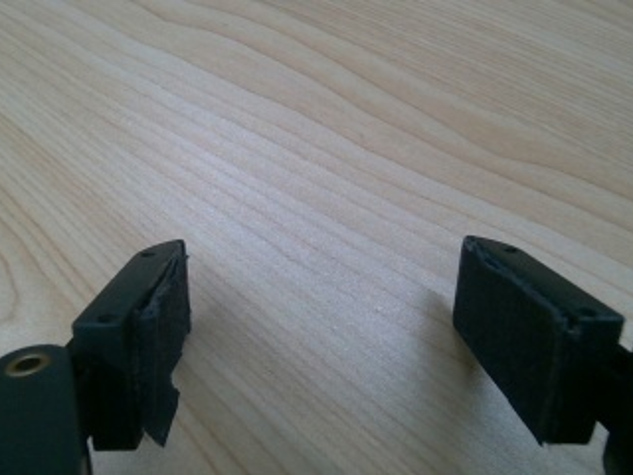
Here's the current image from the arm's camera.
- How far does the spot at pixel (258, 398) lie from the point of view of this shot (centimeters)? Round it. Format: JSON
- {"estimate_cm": 10}
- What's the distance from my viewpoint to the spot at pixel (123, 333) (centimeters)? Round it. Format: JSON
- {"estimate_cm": 6}
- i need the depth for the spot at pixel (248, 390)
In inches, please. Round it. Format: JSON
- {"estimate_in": 4}
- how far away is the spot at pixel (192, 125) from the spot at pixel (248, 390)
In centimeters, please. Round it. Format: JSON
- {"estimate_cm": 9}
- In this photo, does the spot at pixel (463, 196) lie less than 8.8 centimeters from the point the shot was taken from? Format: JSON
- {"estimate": false}
